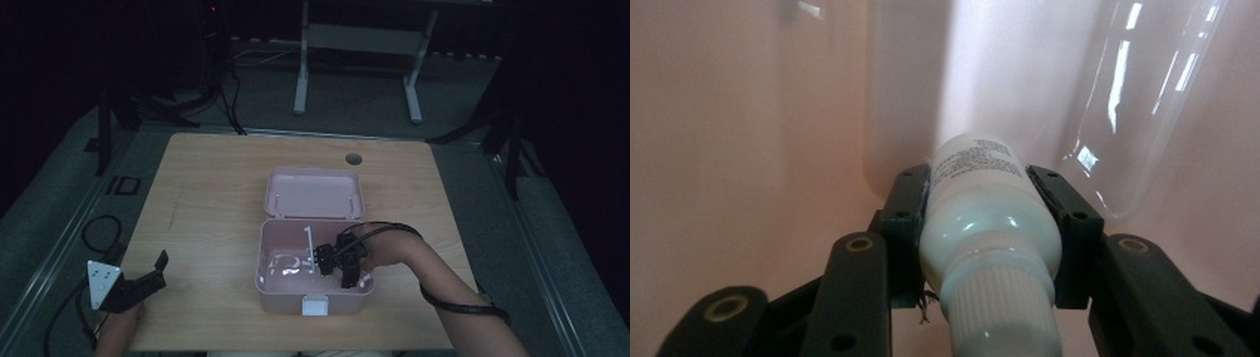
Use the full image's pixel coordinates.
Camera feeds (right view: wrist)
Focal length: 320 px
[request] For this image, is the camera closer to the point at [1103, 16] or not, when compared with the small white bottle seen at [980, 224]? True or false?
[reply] False.
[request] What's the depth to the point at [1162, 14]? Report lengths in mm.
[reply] 128
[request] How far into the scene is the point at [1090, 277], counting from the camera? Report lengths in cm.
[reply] 7.9
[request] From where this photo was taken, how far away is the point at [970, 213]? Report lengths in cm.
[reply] 7.3
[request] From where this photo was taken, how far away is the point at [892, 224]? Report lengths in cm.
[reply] 7.8
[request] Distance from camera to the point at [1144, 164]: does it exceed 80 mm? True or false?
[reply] True.
